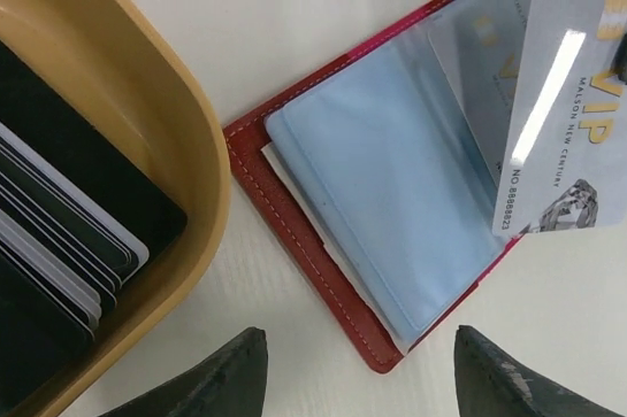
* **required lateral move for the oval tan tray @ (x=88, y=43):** left
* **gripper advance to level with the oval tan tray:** 0.051 m
